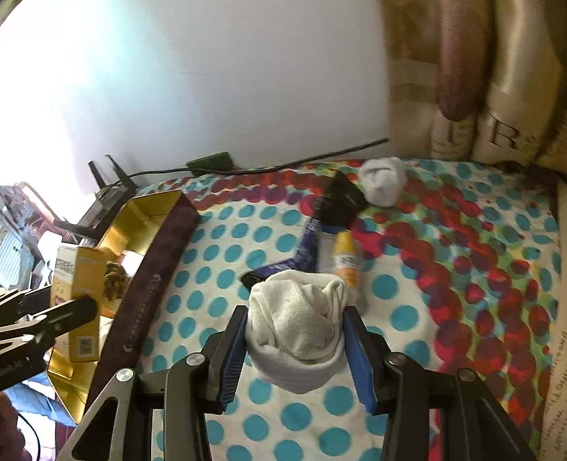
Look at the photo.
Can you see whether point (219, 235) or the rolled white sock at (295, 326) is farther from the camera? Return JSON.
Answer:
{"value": "point (219, 235)"}
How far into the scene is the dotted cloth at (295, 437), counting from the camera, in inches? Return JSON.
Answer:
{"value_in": 5.4}
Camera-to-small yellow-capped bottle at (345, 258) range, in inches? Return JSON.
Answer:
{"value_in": 7.8}
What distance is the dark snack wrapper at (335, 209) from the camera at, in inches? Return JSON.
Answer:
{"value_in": 9.6}
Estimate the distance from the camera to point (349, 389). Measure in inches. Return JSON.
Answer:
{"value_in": 6.0}
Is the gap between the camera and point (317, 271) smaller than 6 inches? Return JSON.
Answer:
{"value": false}
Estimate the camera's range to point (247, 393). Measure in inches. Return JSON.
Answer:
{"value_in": 6.8}
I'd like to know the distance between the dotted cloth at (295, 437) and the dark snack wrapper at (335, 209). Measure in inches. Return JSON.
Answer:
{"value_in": 8.3}
